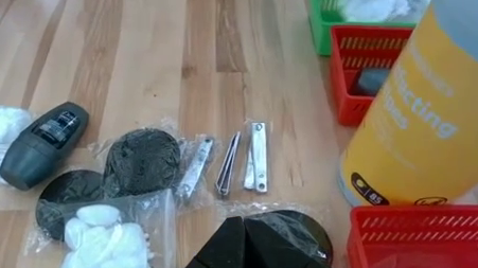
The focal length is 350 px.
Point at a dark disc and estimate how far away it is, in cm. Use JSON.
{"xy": [74, 190], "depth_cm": 33.7}
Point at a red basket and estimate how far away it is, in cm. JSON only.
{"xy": [458, 253], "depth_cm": 30.8}
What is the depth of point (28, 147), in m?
0.321
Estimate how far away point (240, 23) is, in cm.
48.3
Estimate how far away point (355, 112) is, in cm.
35.9
